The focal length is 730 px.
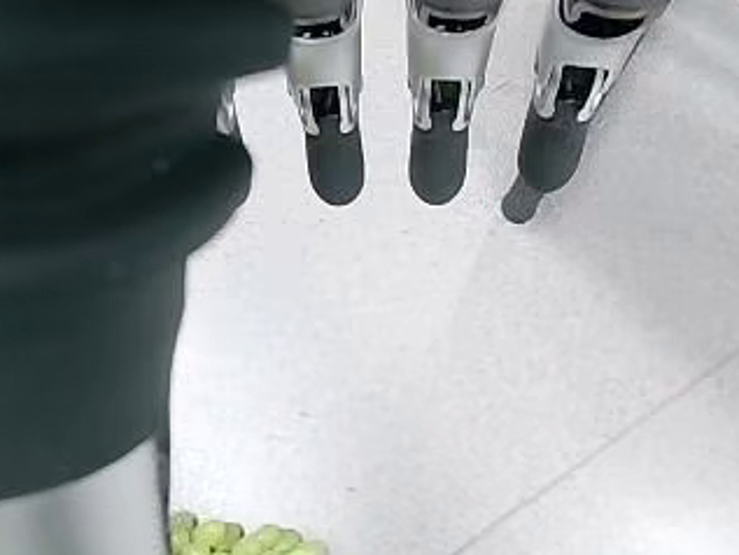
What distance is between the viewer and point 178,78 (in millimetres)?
55

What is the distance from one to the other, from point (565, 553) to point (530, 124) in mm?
527

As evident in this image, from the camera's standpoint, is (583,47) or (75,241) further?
(583,47)

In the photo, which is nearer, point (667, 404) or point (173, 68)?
point (173, 68)

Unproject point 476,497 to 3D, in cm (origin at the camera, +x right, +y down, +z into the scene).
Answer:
(9.2, 19.0, 61.8)

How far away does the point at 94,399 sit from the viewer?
60 mm

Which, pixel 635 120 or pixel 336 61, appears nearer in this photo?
pixel 336 61

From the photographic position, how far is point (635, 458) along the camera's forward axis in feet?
2.112

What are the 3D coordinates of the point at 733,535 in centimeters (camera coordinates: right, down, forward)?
(31.2, 22.2, 62.4)

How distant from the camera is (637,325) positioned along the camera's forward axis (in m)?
0.695

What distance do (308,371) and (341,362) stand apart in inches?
1.21

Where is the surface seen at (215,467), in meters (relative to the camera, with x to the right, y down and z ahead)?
(-0.132, 0.163, 0.608)

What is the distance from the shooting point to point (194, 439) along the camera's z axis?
61.6 cm

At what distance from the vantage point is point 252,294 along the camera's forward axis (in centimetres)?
67.5

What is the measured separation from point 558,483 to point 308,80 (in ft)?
1.795

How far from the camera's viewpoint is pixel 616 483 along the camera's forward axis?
63.3cm

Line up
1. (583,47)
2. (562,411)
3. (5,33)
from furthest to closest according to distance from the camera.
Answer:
(562,411)
(583,47)
(5,33)

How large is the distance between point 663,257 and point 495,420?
235 millimetres

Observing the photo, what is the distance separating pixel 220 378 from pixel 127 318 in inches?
23.58

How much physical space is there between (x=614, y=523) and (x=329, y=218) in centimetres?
37.7

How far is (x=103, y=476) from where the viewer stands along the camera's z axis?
6.4 cm

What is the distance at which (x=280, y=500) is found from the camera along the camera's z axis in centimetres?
60.2

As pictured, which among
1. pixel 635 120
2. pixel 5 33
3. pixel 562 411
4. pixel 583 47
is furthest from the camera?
pixel 635 120
